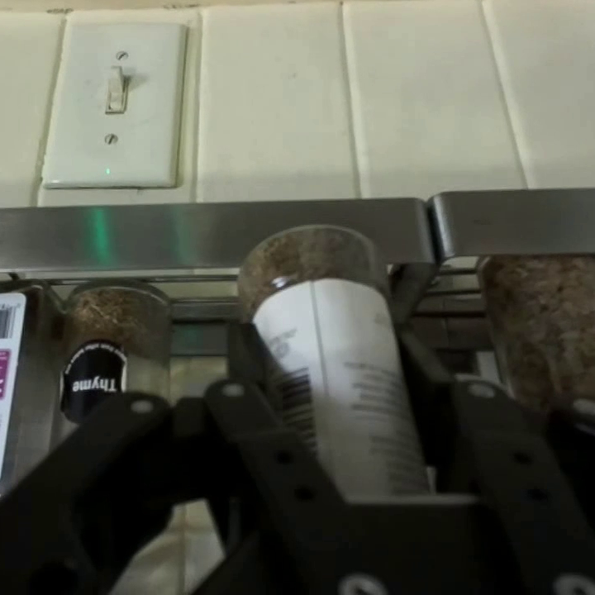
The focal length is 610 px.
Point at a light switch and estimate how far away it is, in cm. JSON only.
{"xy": [116, 100], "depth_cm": 33.1}
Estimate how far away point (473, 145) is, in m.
0.312
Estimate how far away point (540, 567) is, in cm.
7.2
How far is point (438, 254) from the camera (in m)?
0.195
